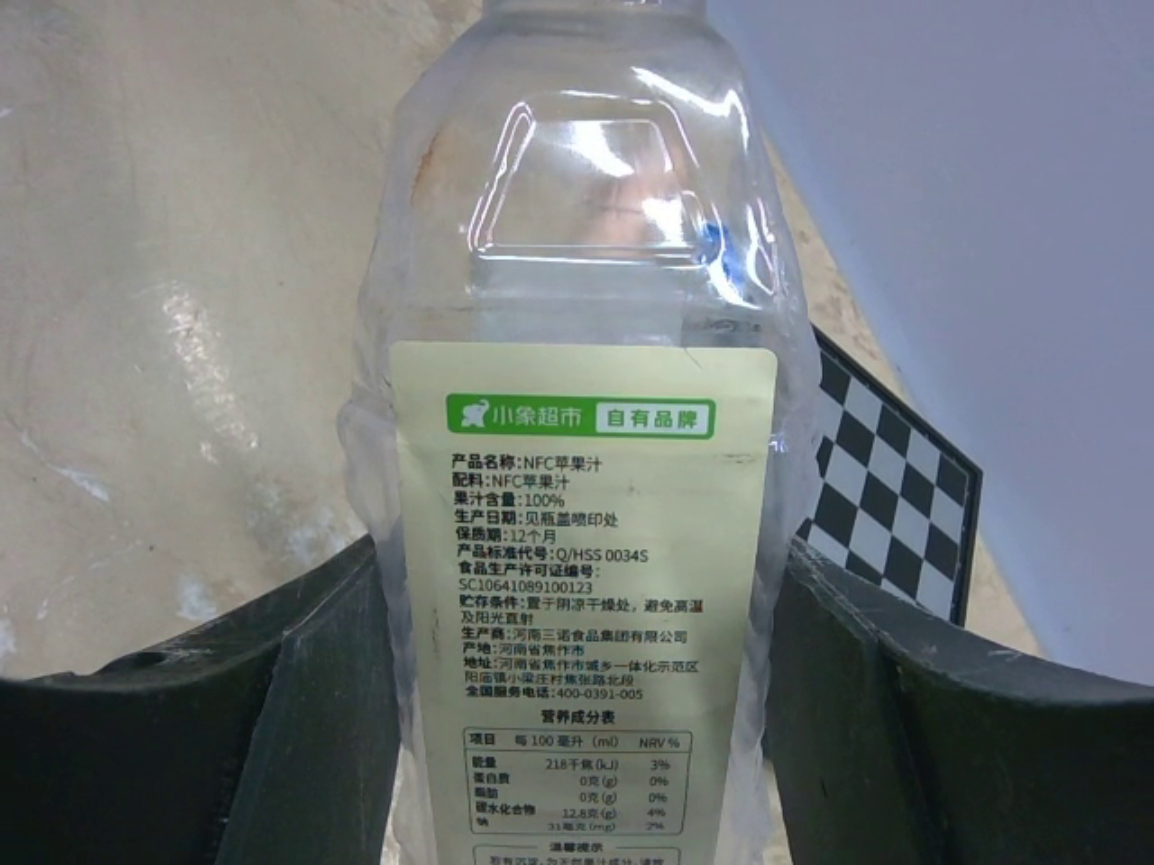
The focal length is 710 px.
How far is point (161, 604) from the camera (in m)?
0.309
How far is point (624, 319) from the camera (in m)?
0.093
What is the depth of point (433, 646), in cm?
10.6
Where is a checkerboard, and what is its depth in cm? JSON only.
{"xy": [895, 518], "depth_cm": 53.1}
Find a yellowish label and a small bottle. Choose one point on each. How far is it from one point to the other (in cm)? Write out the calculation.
Yellowish label: at (583, 482), depth ≈ 9.7 cm
Small bottle: at (579, 440), depth ≈ 9.5 cm
Offset across the image ≈ 0.6 cm
Depth offset = 9.7 - 9.5 = 0.2 cm
Distance = √(offset across the image² + depth offset²) = √(0.6² + 0.2²) = 0.6 cm
